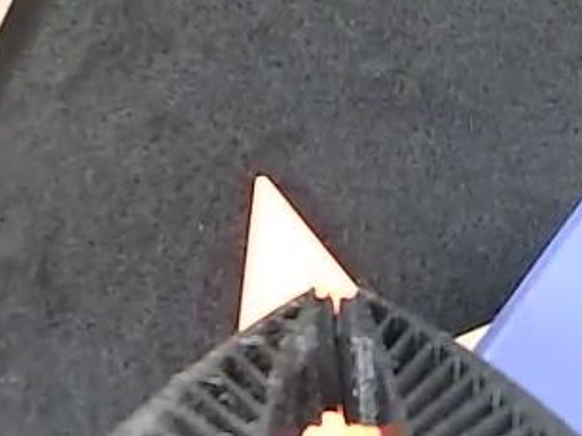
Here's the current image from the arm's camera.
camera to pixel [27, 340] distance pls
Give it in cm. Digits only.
16.0
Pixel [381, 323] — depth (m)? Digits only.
0.125
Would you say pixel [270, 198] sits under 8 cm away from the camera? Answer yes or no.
No
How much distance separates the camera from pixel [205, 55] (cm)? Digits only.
17.6
